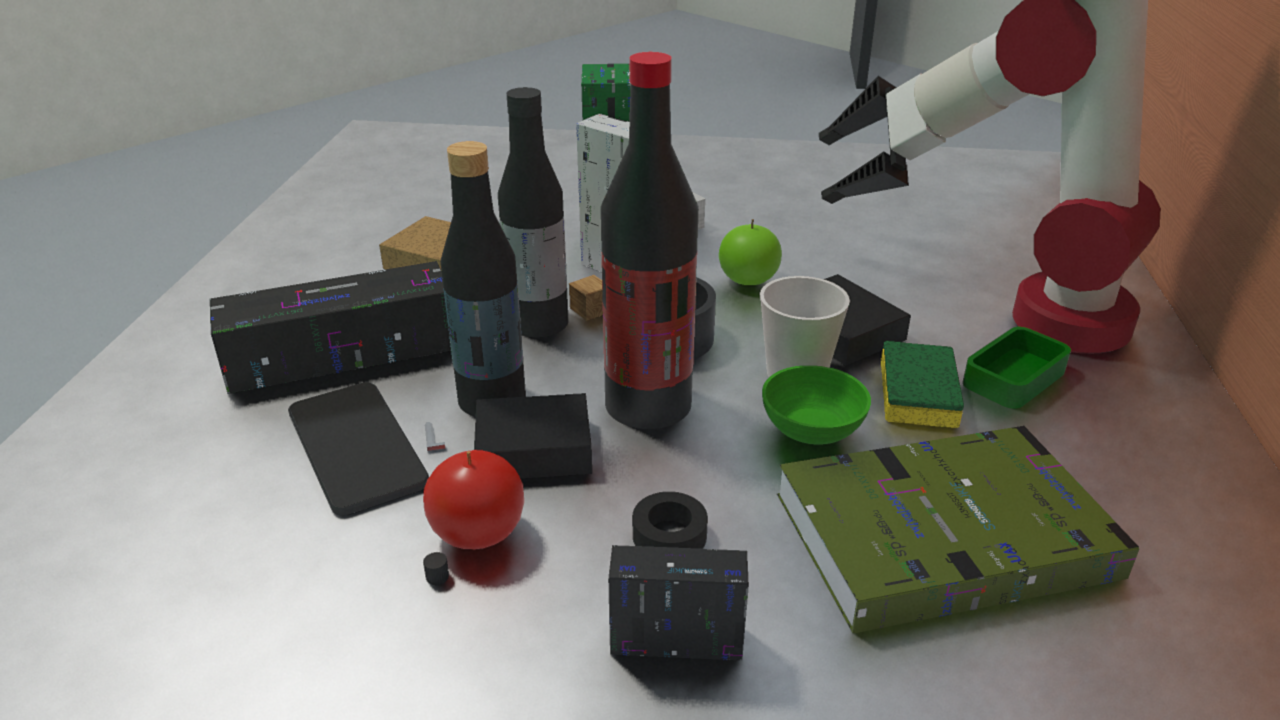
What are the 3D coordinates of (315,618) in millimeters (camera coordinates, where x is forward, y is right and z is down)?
(653, -216, 172)

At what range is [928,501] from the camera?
707 millimetres

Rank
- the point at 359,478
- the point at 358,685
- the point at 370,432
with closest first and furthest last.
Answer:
the point at 358,685
the point at 359,478
the point at 370,432

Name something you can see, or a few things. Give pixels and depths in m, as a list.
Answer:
- cap [436, 568]: 0.670 m

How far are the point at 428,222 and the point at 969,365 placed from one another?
1.959 feet

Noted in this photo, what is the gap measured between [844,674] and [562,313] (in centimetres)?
46.3

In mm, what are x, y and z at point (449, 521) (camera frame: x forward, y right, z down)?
(672, -131, 111)

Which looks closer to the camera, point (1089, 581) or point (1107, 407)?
point (1089, 581)

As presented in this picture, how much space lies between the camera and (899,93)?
3.245 feet

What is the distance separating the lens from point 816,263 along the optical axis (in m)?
1.080

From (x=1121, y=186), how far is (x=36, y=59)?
3.237 meters

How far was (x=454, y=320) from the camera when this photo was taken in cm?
79.5

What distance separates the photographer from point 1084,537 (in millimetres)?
676

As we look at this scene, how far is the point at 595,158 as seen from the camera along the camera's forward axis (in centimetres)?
99.3

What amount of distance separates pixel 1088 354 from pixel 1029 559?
34.2 cm

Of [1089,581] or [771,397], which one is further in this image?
[771,397]

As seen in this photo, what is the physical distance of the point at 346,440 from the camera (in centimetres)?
80.1

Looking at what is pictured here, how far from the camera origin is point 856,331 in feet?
2.966
